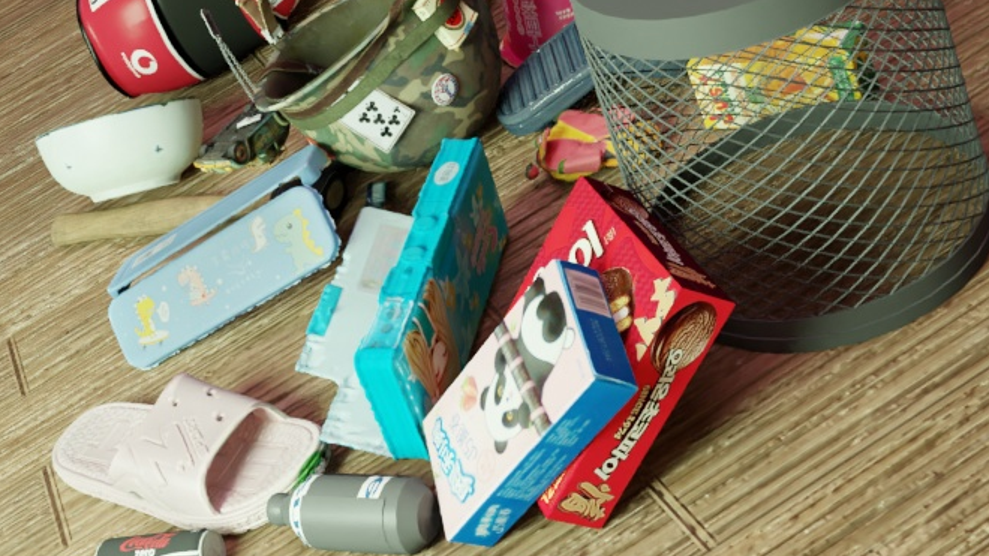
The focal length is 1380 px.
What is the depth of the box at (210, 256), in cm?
105.3
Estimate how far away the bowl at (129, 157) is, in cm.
125.7
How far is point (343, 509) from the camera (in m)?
0.801
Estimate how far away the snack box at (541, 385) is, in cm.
76.8
